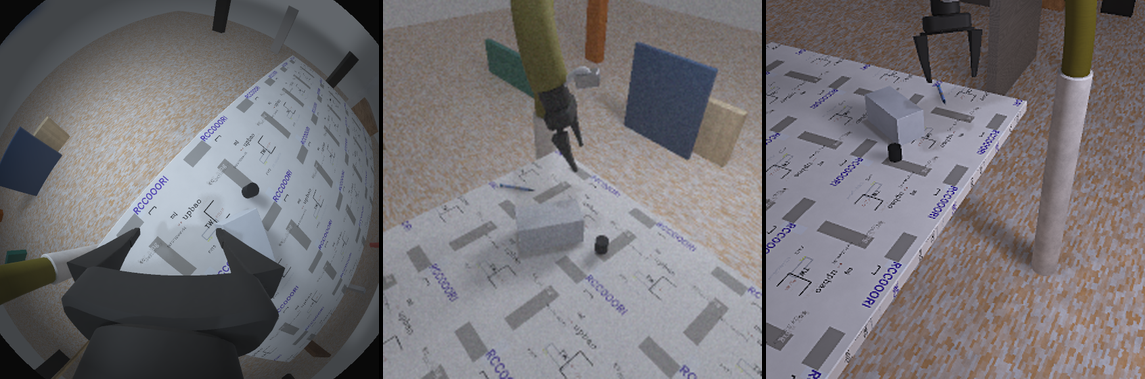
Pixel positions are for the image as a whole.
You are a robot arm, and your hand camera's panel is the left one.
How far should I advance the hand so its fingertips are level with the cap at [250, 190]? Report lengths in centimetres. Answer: Around 11.4 centimetres to go.
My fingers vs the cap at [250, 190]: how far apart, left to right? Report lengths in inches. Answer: 5.4 inches to the right, more or less.
